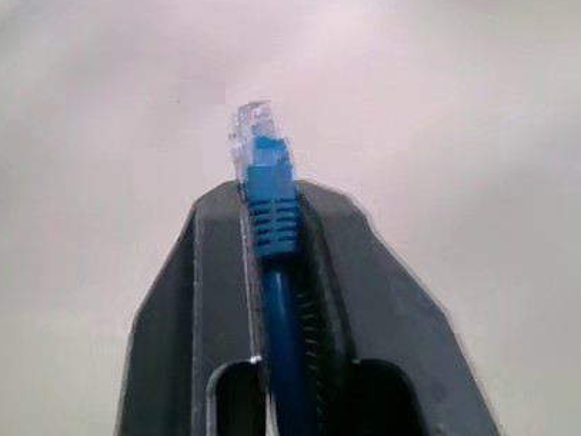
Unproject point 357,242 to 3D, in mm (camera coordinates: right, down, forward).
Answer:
(9, 3, 76)

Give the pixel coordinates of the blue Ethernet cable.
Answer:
(267, 205)

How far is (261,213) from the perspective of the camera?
8.4 centimetres

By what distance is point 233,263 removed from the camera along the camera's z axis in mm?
70

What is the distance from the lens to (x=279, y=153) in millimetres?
91

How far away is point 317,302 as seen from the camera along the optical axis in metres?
0.07

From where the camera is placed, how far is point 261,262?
0.265ft

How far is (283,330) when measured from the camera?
0.08 m

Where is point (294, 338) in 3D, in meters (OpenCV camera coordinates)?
(0.000, 0.016, 0.076)

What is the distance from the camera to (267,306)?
7.8 centimetres

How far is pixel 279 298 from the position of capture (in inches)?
3.07
